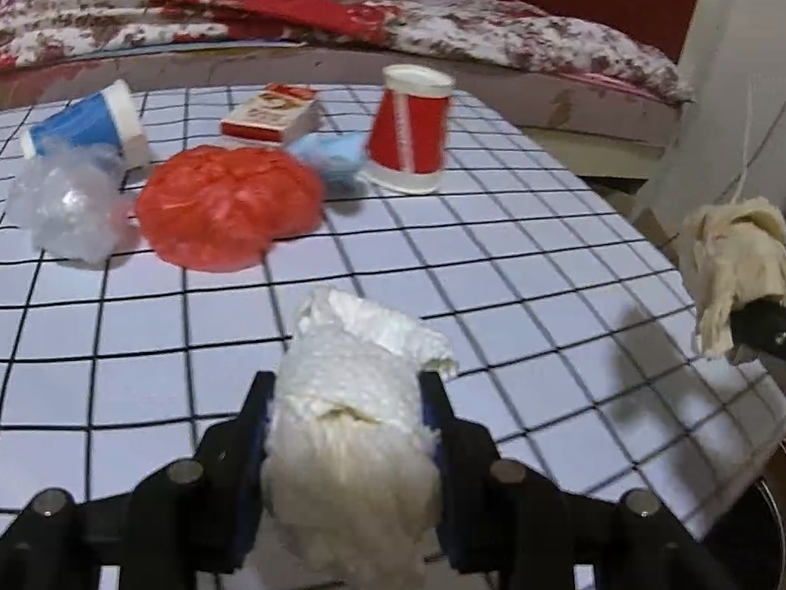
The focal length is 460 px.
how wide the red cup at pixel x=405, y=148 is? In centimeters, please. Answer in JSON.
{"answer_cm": 5.3}

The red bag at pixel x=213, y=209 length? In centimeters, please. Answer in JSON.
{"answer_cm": 11.0}

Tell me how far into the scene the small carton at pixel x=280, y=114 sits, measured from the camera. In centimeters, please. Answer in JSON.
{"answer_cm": 34.3}

